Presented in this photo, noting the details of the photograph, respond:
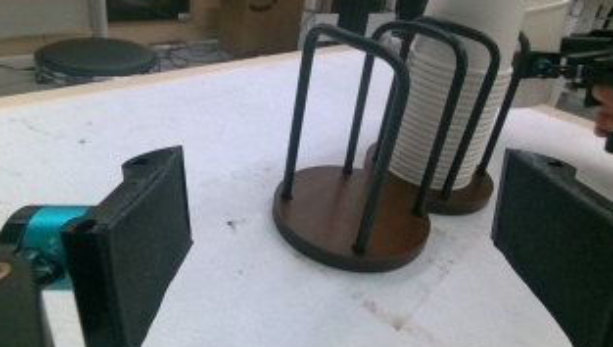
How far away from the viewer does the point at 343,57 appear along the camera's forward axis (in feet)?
2.238

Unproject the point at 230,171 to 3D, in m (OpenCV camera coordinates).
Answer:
(-0.060, -0.002, 0.332)

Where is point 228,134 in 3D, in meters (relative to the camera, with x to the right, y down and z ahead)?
(-0.072, -0.036, 0.388)

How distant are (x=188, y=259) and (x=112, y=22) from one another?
2730 mm

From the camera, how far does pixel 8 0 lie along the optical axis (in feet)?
5.570

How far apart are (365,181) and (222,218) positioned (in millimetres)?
113

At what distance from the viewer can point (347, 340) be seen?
21.1cm

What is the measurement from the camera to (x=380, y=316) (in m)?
0.227

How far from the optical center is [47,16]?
1.803 meters

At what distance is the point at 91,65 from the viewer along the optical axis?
106.8 centimetres

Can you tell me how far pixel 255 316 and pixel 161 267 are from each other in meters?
0.140

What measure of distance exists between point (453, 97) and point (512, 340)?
0.139m

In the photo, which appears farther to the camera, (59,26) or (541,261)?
(59,26)

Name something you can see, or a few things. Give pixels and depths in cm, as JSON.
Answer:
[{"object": "holder", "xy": [349, 218], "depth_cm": 28.1}]

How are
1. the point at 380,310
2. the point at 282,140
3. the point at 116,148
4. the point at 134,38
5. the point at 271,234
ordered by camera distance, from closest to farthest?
the point at 380,310, the point at 271,234, the point at 116,148, the point at 282,140, the point at 134,38

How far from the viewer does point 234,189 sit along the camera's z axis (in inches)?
12.27

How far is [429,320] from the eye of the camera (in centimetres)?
23.0

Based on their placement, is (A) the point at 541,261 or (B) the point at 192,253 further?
(B) the point at 192,253
